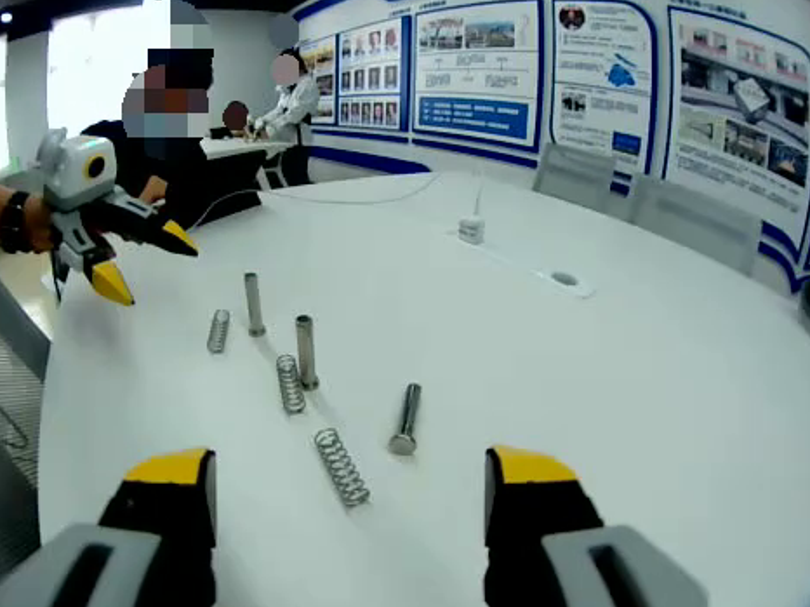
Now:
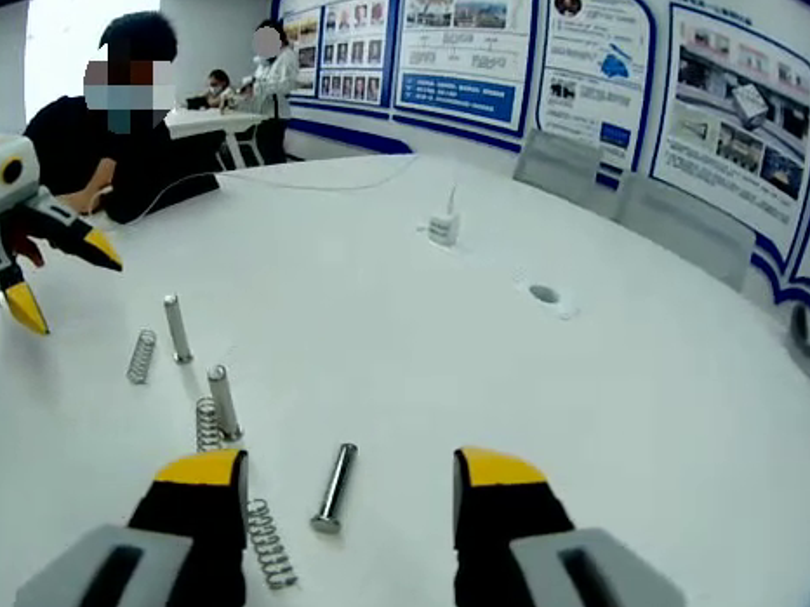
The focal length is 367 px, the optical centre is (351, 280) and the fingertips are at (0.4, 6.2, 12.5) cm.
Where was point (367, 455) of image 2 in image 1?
[428, 395]
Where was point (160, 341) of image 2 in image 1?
[235, 318]
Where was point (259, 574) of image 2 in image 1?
[333, 494]
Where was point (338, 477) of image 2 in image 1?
[411, 406]
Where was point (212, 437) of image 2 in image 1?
[294, 388]
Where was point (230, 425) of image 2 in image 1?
[309, 376]
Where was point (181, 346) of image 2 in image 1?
[256, 320]
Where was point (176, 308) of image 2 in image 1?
[254, 283]
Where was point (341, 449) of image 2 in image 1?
[409, 387]
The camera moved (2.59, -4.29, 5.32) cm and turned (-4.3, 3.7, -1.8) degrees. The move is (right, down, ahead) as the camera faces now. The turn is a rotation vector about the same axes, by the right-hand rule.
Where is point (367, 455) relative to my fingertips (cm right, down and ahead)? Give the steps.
Same point in image 1: (428, 395)
Lens distortion: too large to triangulate
Depth ~ 21.2 cm
Right of the camera ~ 1.0 cm
Down from the camera ~ 11.0 cm
Offset = (right, down, depth) - fingertips = (1.0, 11.0, 21.2) - (0.4, 6.2, 12.5) = (0.6, 4.8, 8.7) cm
Between the fingers? no
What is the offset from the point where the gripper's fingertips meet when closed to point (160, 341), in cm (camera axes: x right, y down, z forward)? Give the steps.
Same point in image 1: (235, 318)
Lens distortion: too large to triangulate
Depth ~ 28.4 cm
Right of the camera ~ -16.5 cm
Down from the camera ~ 5.3 cm
Offset = (right, down, depth) - fingertips = (-16.5, 5.3, 28.4) - (0.4, 6.2, 12.5) = (-16.9, -0.9, 15.9) cm
Between the fingers? no
